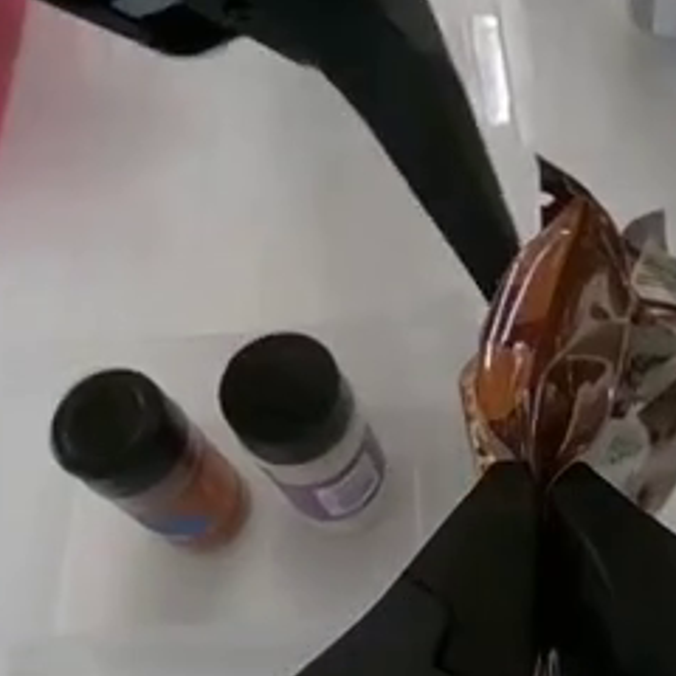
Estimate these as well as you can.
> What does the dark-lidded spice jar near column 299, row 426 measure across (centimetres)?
4.0 centimetres
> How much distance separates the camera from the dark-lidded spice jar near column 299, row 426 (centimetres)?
32.0 centimetres
